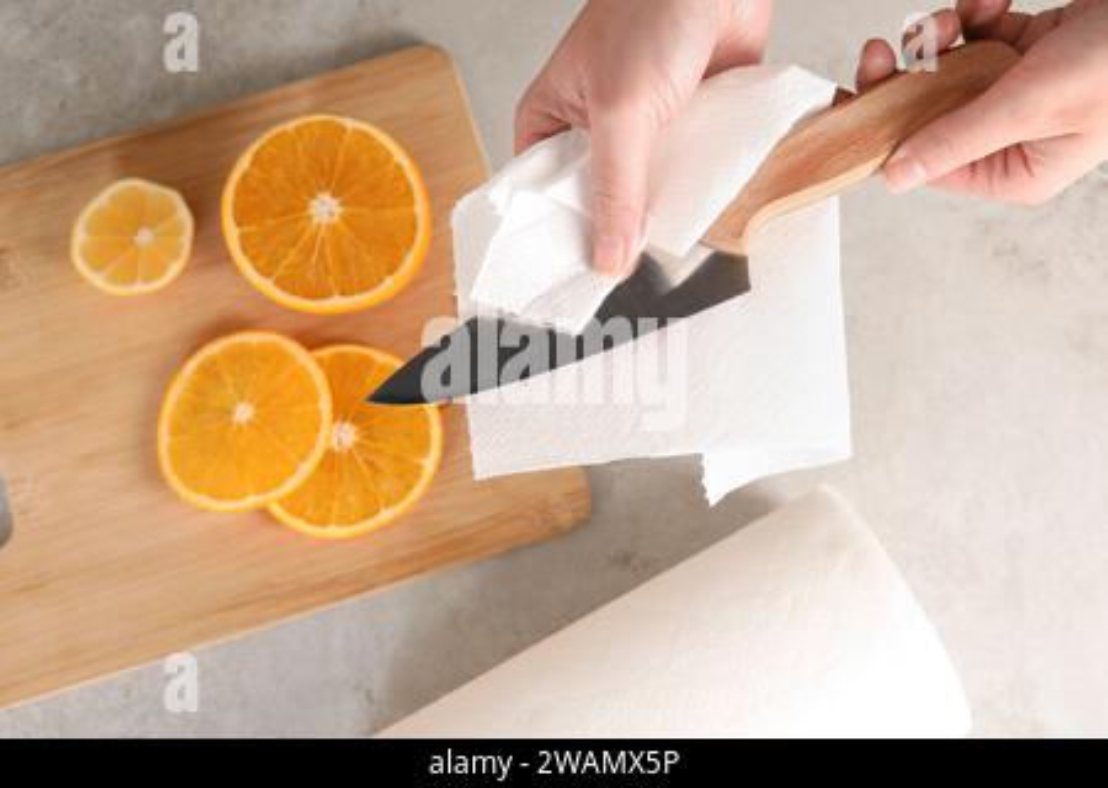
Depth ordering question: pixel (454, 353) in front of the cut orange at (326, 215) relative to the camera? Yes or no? yes
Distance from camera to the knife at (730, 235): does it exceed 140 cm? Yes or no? no
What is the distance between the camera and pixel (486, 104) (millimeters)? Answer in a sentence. Pixel (486, 104) lies at roughly 829 mm from the camera.
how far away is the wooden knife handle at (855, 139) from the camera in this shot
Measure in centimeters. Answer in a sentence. Along the camera's viewing axis, the wooden knife handle at (855, 139) is 62.8 cm out.
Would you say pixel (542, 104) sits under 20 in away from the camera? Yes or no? no
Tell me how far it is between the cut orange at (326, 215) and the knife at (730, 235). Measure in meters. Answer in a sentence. The distance of the cut orange at (326, 215) from the knife at (730, 235) is about 0.212 m.
